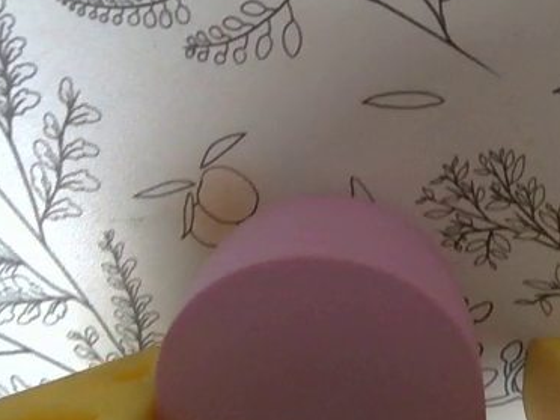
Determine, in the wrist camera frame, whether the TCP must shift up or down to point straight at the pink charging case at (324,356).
up
